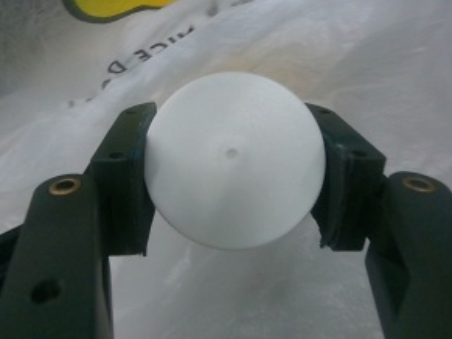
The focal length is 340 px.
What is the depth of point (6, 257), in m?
0.074
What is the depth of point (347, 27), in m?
0.230
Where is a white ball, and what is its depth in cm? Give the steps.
Position in the image: (235, 153)
Edge pixels: (234, 73), (234, 248)
Span in pixels = 248 − 73 = 175 px
Physical span ≈ 4.9 cm
Depth = focal length × physical span / span in pixels = 340 × 4.9 / 175 = 9.5 cm
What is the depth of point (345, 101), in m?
0.190
